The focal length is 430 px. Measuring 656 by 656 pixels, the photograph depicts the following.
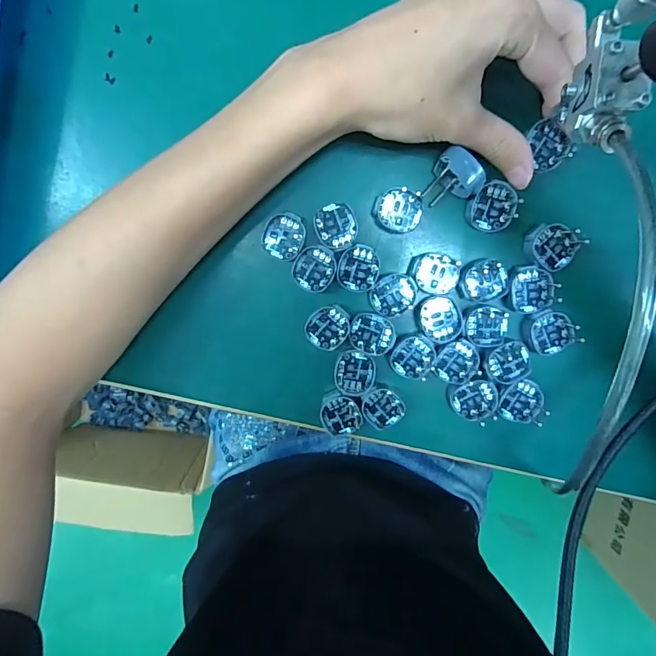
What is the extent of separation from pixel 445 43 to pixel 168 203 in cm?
14.5

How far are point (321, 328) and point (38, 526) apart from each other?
0.578ft

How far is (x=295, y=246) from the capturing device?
0.26m

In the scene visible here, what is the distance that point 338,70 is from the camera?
201 mm

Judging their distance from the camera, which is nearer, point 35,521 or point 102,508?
point 35,521

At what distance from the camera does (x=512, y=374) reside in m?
0.27

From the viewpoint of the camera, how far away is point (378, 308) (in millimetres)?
265

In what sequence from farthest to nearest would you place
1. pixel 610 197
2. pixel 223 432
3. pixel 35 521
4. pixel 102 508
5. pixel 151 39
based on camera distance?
pixel 102 508, pixel 223 432, pixel 610 197, pixel 151 39, pixel 35 521

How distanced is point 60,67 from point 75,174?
60mm

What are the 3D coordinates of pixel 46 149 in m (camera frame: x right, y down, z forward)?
(-0.173, -0.110, 0.266)

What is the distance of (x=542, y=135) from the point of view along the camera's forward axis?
9.65 inches

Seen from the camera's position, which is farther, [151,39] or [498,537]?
[498,537]

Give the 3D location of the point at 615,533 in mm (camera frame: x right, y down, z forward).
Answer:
(644, 460, 973)

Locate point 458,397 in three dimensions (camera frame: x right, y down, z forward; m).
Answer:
(0.082, 0.044, 0.273)

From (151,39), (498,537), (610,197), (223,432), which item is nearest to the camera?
(151,39)

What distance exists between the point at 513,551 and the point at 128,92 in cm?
119.0

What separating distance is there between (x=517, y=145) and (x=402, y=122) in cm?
6.9

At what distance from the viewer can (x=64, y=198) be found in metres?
0.27

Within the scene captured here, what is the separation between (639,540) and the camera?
36.13 inches

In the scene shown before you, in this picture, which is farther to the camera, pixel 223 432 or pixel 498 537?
pixel 498 537

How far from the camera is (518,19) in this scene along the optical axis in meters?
0.19

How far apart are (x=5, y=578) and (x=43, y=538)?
0.02 m

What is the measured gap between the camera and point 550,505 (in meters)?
1.10
